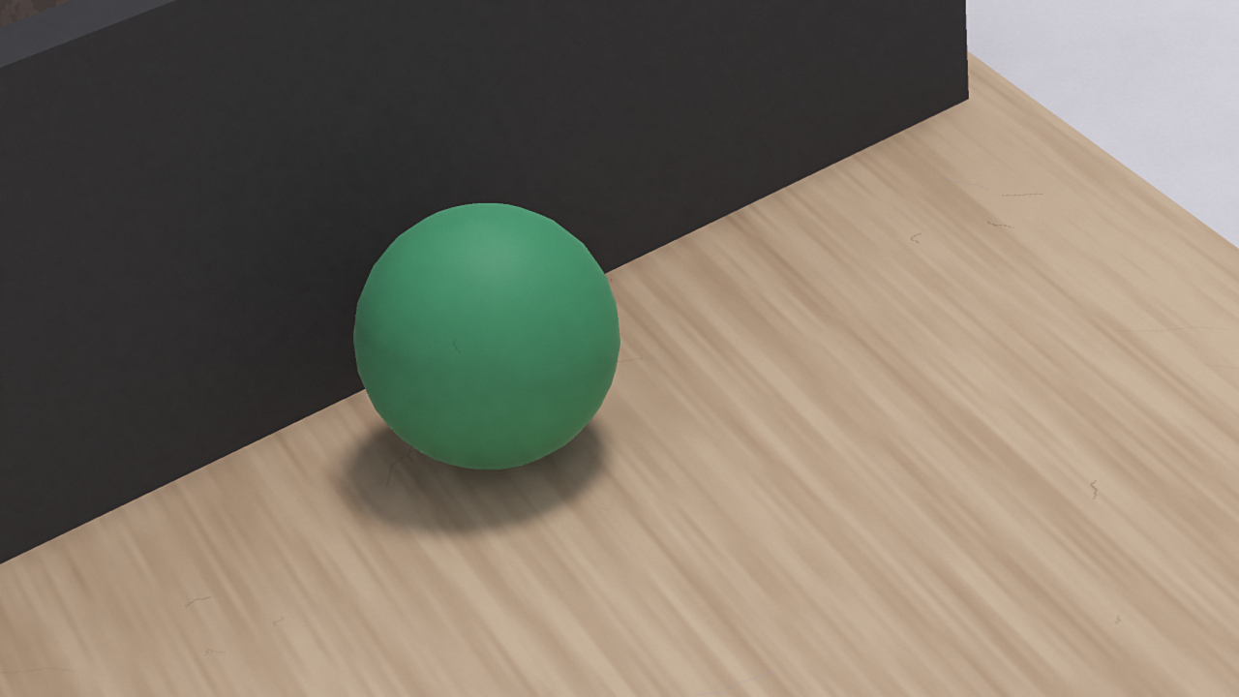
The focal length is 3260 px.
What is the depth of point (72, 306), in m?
0.474
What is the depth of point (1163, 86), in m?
0.590
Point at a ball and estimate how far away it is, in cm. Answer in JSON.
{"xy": [487, 336], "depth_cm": 46.8}
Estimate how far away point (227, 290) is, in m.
0.492
